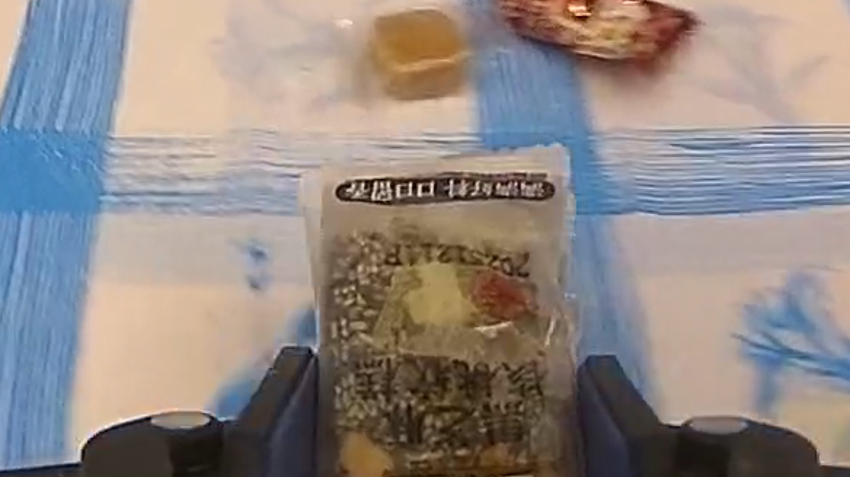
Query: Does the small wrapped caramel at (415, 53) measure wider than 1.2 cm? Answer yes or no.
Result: yes
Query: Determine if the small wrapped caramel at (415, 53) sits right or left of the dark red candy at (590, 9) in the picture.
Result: left
